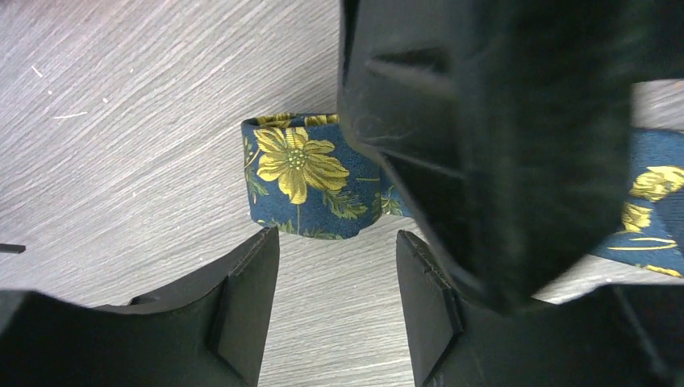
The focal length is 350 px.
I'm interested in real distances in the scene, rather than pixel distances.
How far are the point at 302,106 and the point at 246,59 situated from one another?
46mm

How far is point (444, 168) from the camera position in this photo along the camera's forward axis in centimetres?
6.1

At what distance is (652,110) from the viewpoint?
0.16 metres

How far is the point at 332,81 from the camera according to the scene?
20.0 cm

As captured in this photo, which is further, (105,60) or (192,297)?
(105,60)

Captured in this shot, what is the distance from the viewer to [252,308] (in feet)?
0.35

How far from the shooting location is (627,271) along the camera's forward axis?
0.18 metres

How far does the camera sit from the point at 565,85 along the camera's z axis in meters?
0.03

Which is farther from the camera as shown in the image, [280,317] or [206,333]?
[280,317]

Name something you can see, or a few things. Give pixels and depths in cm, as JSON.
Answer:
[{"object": "coil", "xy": [310, 181], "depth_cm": 15.2}]

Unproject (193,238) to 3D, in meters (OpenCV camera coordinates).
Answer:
(-0.115, 0.033, 0.270)

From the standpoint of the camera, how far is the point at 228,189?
0.806 feet

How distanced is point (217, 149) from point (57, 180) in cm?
17.2

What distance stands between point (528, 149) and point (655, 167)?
7.05 inches

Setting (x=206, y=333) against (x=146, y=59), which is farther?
(x=146, y=59)

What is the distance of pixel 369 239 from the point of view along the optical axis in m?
0.22

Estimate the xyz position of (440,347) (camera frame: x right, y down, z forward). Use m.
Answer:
(0.023, 0.036, 0.082)

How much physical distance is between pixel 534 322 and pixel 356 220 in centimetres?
11.6
